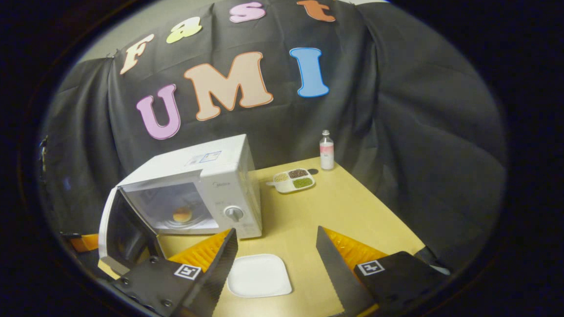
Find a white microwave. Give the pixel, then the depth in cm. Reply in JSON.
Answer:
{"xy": [215, 175], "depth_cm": 29.0}

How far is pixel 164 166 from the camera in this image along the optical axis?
36.0cm

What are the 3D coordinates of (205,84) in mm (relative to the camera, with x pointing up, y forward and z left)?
(391, 575, 344)

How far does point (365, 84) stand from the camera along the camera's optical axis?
26.85 inches

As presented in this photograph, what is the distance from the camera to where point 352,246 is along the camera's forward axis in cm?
9.4

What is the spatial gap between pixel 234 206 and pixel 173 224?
0.968 feet

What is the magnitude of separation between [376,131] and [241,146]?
783mm

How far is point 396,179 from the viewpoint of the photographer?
2.454 ft

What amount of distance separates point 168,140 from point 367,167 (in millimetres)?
1170

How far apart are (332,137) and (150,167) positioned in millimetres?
826

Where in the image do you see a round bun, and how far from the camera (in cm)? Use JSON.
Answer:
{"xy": [182, 213], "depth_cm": 41.6}

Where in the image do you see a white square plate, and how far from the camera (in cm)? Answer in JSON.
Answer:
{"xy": [258, 275], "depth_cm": 26.6}

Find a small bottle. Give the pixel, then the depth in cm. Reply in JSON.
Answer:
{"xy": [326, 150], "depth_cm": 64.0}

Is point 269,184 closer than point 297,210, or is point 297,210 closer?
point 297,210

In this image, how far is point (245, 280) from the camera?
254mm

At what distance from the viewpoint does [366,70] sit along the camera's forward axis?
2.110 feet

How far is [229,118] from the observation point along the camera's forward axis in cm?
67.3

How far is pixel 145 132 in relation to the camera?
60.6 centimetres

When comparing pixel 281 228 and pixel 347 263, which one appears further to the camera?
pixel 281 228

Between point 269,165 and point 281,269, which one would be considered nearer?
point 281,269

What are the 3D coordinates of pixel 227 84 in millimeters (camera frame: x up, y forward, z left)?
(383, 596, 238)
